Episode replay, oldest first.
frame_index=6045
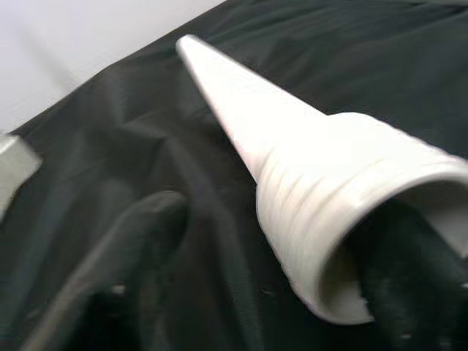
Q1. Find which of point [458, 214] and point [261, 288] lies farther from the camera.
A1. point [261, 288]

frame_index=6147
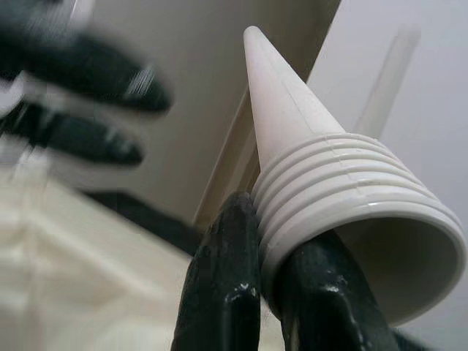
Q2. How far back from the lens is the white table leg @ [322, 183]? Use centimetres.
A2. 6.4

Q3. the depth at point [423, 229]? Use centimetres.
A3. 7.0

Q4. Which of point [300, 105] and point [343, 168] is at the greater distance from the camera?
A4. point [300, 105]

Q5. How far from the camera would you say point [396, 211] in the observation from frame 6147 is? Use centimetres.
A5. 5.8

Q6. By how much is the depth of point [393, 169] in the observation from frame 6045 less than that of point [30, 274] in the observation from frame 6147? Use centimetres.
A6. 23.0

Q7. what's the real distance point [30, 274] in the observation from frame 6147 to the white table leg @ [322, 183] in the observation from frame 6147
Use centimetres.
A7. 33.6

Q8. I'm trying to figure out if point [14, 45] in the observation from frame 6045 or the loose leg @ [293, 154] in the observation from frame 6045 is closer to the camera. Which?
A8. loose leg @ [293, 154] in the observation from frame 6045

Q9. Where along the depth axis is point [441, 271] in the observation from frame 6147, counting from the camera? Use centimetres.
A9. 6.9

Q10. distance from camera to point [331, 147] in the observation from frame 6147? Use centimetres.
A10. 7.2

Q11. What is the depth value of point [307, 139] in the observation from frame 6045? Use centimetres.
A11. 8.6

